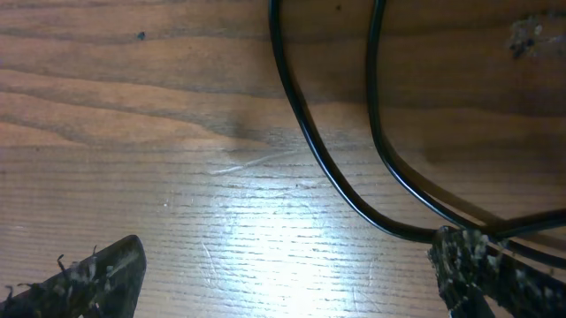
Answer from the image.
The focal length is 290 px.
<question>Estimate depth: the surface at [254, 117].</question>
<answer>The depth at the surface at [254, 117] is 136 millimeters.</answer>
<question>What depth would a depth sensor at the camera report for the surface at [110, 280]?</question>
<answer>Measured from the camera, the surface at [110, 280] is 78 millimeters away.</answer>
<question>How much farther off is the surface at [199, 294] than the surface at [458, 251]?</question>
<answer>Relative to the camera, the surface at [199, 294] is deeper than the surface at [458, 251] by 84 millimeters.</answer>
